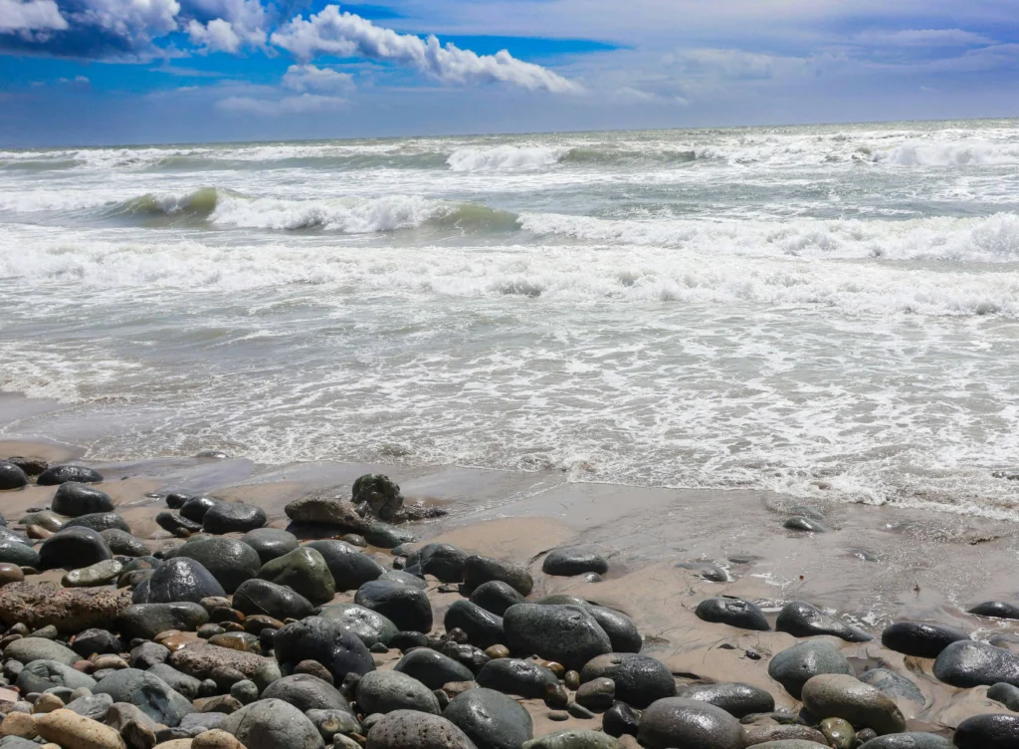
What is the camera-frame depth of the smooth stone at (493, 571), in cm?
454.7
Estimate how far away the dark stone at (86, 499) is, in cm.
557.8
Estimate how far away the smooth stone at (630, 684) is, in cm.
351.4
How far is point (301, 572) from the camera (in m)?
4.363
